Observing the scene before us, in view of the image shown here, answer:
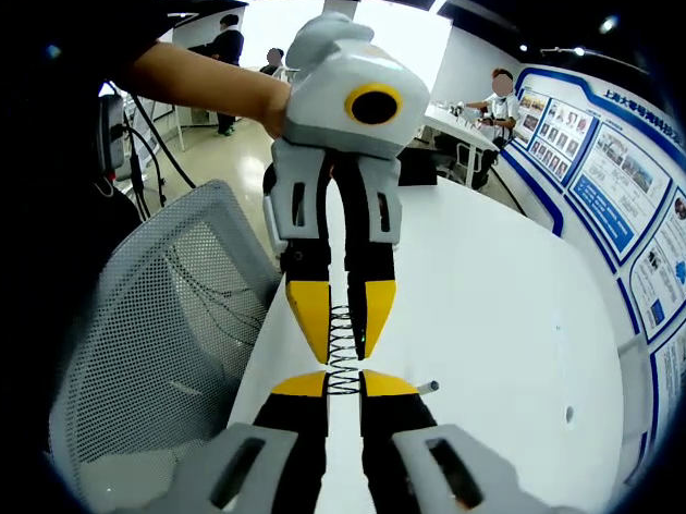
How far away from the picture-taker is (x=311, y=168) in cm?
12.5

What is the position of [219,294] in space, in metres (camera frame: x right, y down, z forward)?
(-0.148, 0.044, 0.244)

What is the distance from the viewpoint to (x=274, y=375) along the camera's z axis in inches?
8.91

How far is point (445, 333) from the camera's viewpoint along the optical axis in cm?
29.7

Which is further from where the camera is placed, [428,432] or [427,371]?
[427,371]

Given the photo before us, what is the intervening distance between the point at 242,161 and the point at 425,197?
2.129 metres

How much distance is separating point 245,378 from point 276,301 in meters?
0.110

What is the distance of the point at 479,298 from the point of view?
0.353 meters

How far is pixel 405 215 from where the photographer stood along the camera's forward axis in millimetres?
474

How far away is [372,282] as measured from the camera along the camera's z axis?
0.129 m

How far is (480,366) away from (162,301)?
1.351 ft

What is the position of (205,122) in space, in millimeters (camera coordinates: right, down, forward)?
(-2202, -2170, 2724)

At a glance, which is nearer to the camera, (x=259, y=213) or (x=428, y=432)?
(x=428, y=432)

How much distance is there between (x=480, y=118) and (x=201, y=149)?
3248 mm

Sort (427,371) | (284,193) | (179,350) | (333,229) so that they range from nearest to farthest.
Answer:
1. (284,193)
2. (179,350)
3. (427,371)
4. (333,229)

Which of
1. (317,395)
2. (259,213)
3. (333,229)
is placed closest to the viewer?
(317,395)

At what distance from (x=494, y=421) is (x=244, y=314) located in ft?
1.263

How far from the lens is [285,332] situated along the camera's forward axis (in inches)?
10.38

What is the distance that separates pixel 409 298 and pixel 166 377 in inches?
13.30

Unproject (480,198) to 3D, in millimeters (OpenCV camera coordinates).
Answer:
(444, -192, 631)

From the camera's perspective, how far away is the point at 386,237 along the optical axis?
0.437ft

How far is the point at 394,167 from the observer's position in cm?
14.5

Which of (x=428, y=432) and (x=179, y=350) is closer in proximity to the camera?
(x=428, y=432)
